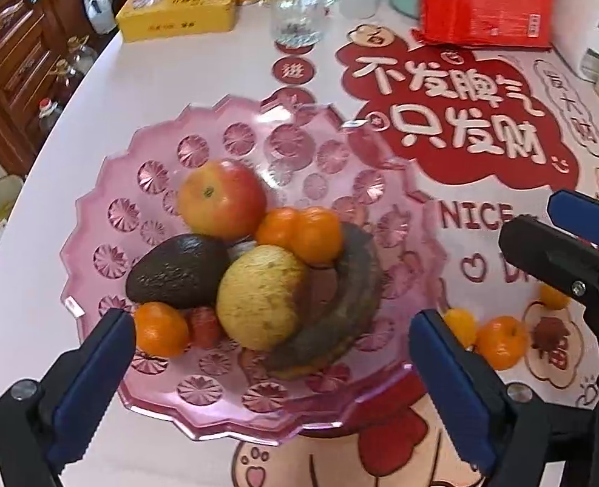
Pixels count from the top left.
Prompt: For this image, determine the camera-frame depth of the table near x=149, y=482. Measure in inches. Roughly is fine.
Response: 9 in

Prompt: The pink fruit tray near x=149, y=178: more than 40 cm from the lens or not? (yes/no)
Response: no

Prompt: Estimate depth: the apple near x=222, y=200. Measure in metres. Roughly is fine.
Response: 0.27 m

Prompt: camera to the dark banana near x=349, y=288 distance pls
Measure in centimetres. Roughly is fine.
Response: 25 cm

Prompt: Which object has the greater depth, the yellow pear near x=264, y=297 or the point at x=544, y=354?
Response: the point at x=544, y=354

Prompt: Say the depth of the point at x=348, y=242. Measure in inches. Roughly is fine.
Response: 11 in

